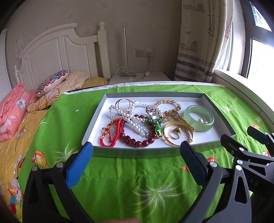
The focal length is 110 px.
Measure the straight-line distance from the green pendant at <158, 130> to the shallow grey tray at <96, 118>. Give it in inches. No need to be exact. Digits only.
Answer: 5
Which sits closer to the camera, the green printed bedspread at <120, 180> or the shallow grey tray at <96, 118>, in this frame?
Answer: green printed bedspread
Which one is more in the foreground, the green pendant at <158, 130> or the white headboard at <56, 51>?
Answer: green pendant
Depth estimate for point <165, 45>, please. Give it in inches. No need to be exact. Digits only.
Answer: 33
Length of the straight line joining the green printed bedspread at <120, 180> and point <206, 94> (inches)? No need to be exact. Digits only.
Answer: 15
From the camera, how far is point <125, 191> (inches)? No need to be exact. Digits only.
Answer: 5
How far does the camera sit from point <189, 107> (inches)? No need to be exact. Digits only.
Answer: 9
